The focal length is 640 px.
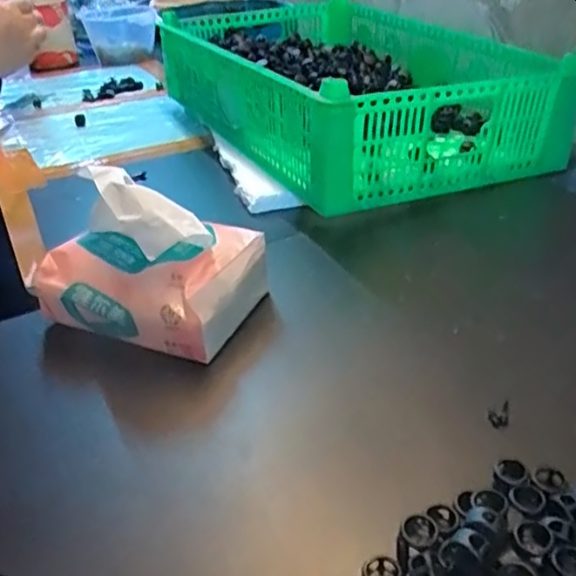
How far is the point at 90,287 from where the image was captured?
0.420 m

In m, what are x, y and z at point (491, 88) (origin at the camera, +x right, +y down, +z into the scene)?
(0.182, -0.178, 0.564)

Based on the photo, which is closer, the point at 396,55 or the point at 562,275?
the point at 562,275

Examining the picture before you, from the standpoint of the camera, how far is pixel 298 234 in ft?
1.790

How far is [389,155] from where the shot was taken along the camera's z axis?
556 millimetres

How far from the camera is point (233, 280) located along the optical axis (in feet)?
1.396

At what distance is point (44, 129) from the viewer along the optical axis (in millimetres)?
872

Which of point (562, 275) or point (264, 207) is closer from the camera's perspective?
point (562, 275)

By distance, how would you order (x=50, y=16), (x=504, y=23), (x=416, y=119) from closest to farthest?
(x=416, y=119)
(x=504, y=23)
(x=50, y=16)

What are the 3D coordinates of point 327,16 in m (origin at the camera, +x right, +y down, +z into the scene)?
(0.057, -0.398, 0.928)

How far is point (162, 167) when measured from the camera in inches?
28.57

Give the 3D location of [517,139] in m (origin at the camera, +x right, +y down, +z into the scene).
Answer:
(0.223, -0.144, 0.615)

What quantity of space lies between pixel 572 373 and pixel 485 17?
1.812 ft

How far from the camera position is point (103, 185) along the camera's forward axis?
1.374ft

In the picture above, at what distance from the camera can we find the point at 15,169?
748 mm

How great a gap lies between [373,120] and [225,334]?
0.752 ft

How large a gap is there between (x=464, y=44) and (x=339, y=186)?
1.014 ft

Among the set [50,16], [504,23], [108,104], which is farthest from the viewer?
[50,16]

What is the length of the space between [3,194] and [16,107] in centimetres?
26.8

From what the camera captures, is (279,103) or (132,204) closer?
(132,204)

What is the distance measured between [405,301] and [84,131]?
0.563 meters

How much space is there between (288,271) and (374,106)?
0.154 meters

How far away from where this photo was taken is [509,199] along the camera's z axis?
0.579m
